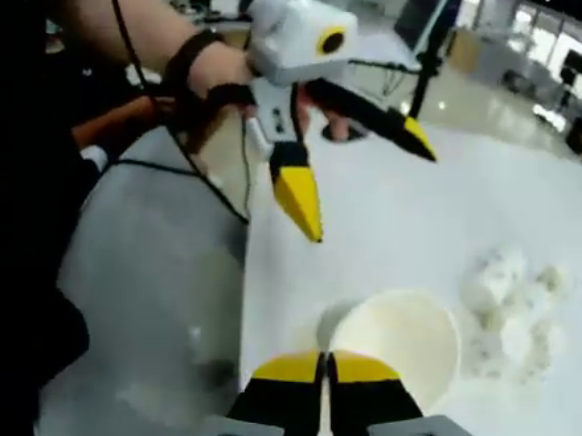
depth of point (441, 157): 519 millimetres.
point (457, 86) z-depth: 3218 millimetres.
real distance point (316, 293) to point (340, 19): 278 millimetres.
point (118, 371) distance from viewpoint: 180 millimetres.
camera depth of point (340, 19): 163 millimetres.
